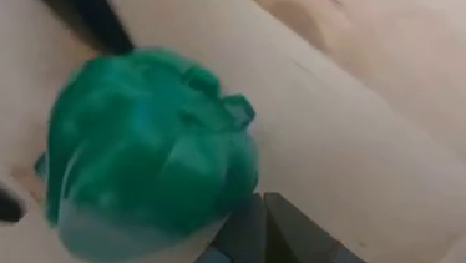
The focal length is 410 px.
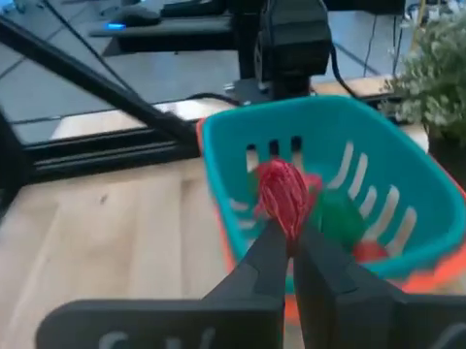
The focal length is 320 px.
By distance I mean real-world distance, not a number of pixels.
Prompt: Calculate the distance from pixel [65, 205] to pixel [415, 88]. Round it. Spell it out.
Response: sixteen inches

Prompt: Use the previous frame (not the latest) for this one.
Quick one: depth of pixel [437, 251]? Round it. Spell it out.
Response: four inches

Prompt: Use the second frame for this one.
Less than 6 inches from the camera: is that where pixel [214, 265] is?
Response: no

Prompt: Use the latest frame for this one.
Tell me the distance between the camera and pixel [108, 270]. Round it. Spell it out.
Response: twelve inches

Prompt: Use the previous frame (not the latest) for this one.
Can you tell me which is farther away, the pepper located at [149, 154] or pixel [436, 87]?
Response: pixel [436, 87]

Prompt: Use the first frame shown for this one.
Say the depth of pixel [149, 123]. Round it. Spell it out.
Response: three inches

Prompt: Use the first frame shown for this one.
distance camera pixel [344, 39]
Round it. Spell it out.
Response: five inches

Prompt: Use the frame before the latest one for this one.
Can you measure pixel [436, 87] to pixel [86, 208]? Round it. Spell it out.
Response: four inches

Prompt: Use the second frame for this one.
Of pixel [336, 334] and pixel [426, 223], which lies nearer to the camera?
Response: pixel [336, 334]

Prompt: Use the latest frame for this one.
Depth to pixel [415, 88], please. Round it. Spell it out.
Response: ten inches

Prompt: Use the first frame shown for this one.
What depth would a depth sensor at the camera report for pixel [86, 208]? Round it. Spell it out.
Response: three inches

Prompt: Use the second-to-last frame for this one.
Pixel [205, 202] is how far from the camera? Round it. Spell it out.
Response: four inches

